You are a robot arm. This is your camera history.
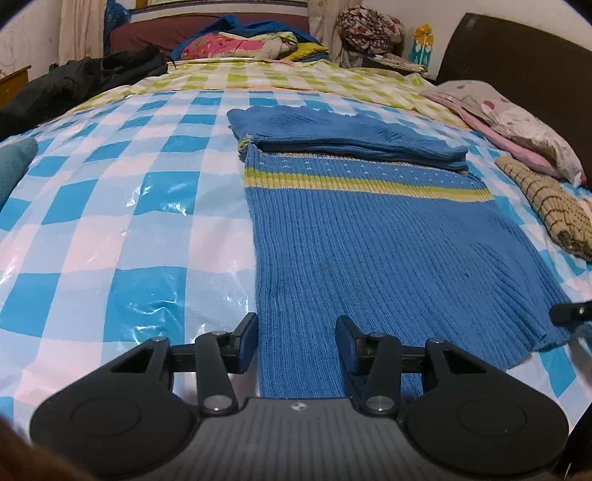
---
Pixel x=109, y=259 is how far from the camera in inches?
Roughly 6.6 in.
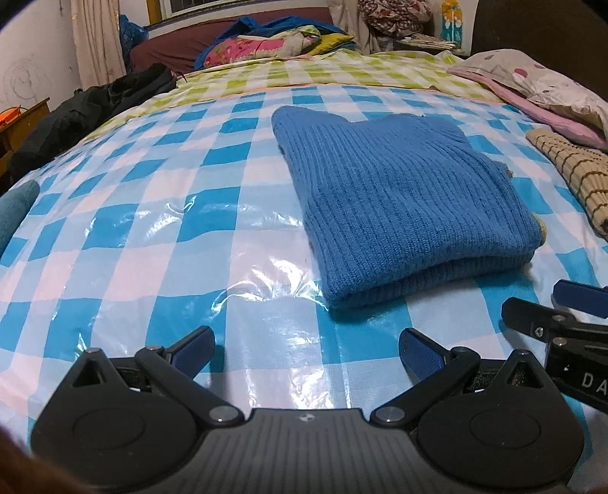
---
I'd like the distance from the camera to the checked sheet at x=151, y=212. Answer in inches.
The checked sheet at x=151, y=212 sits about 9.4 in away.
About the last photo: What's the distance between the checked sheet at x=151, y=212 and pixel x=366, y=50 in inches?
Roughly 80.5 in.
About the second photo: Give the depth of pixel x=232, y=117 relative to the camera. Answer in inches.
Depth: 16.4 in.
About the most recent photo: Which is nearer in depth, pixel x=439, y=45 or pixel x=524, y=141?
The closer one is pixel x=524, y=141.
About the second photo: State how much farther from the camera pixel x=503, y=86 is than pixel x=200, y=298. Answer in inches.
It's 15.7 in deeper.
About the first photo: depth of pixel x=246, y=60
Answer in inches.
Depth: 38.2 in.
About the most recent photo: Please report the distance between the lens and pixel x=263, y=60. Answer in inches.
The depth is 38.6 in.
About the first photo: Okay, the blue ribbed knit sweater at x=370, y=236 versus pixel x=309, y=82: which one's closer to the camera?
That's the blue ribbed knit sweater at x=370, y=236.
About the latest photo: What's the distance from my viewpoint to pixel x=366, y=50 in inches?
Roughly 61.2 in.
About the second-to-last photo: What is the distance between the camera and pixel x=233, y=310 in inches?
6.5 in from the camera.
